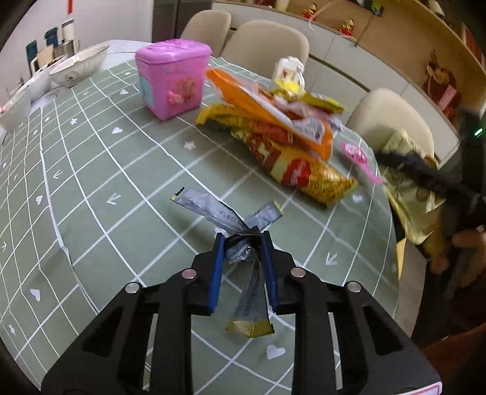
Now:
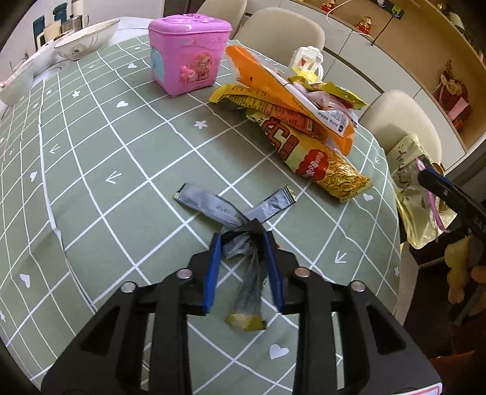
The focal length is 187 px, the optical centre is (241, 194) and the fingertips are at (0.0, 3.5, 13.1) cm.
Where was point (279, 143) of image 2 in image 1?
[263, 157]
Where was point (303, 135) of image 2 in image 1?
[284, 147]
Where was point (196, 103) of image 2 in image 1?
[184, 125]
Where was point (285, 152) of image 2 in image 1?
[269, 164]
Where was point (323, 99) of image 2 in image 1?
[303, 109]
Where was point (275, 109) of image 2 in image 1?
[257, 125]
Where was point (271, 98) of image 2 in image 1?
[252, 115]
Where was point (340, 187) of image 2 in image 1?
[325, 191]
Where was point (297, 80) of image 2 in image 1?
[279, 93]
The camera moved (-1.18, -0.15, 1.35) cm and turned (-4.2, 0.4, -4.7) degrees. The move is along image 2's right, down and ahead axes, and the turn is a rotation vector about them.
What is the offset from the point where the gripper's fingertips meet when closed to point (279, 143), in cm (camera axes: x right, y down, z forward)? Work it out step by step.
Same point in image 1: (263, 157)
Lens distortion: too large to triangulate
Estimated depth: about 17.0 cm
Right of the camera: about 3.6 cm
Down from the camera: about -4.8 cm
From the fingertips = (right, down, depth) - fingertips = (3.6, -4.8, 17.0) - (0.0, 3.5, 13.1) = (3.6, -8.3, 3.9) cm
Between the fingers? no
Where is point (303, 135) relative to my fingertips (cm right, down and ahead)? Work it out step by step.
Same point in image 1: (284, 147)
Lens distortion: too large to triangulate
Estimated depth: about 16.9 cm
Right of the camera: about 6.0 cm
Down from the camera: about -5.6 cm
From the fingertips = (right, down, depth) - fingertips = (6.0, -5.6, 16.9) - (0.0, 3.5, 13.1) = (6.0, -9.1, 3.8) cm
Between the fingers? no
